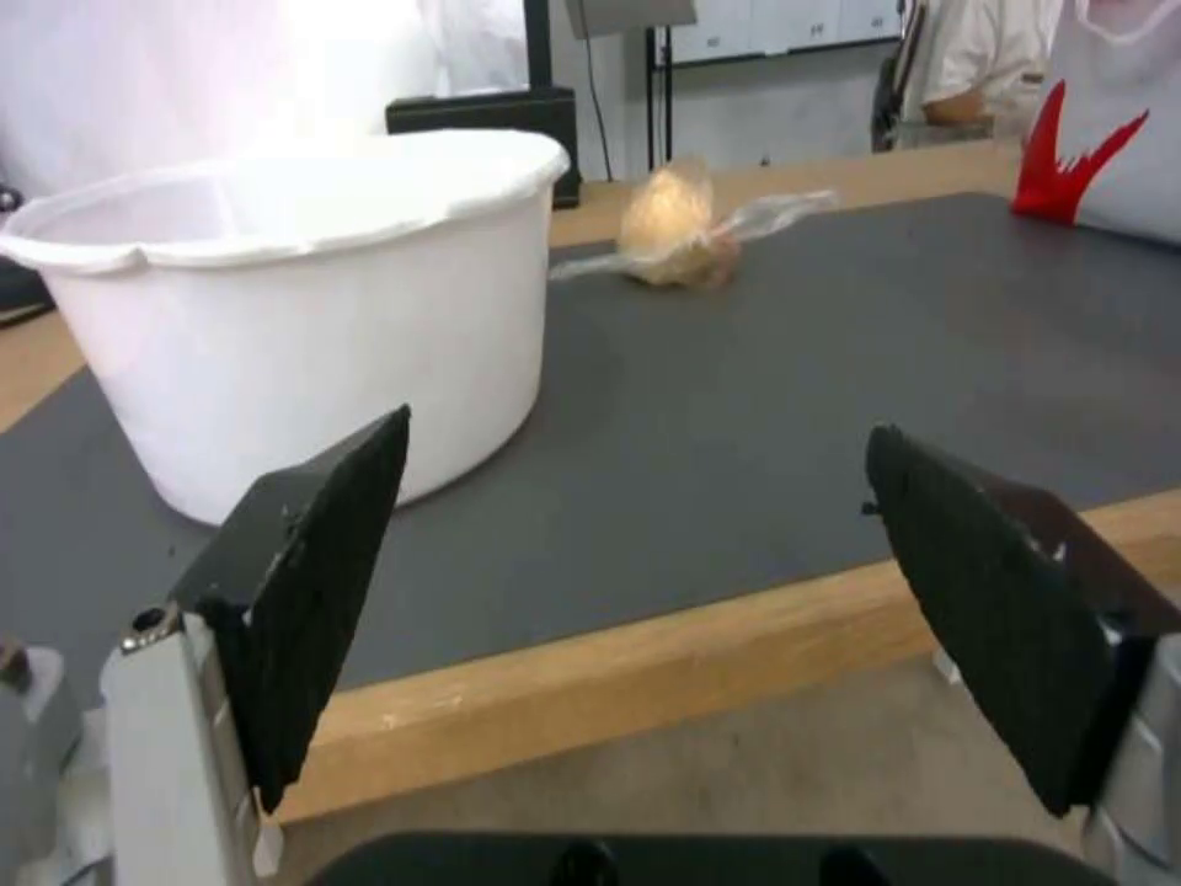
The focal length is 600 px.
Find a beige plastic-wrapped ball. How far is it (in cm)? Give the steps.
Pixel: (671, 213)
Edge pixels: (622, 251), (712, 216)
Size in the image = √((712 − 622)² + (251 − 216)²) = 97 px
Actual size ≈ 6.7 cm
Depth = focal length × actual size ÷ size in the image = 600 × 6.7 ÷ 97 = 41.4 cm
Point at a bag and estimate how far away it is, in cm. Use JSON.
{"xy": [1105, 137], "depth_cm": 43.8}
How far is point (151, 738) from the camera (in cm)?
6.3
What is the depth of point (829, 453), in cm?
26.1
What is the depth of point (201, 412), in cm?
21.3
